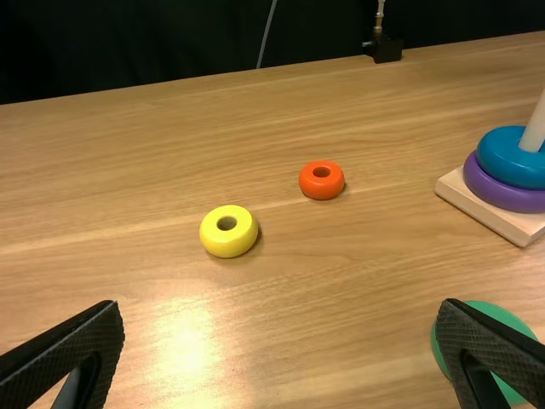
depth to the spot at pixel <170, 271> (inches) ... 10.6
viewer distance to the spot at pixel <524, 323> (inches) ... 8.4
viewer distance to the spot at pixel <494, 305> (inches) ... 8.0
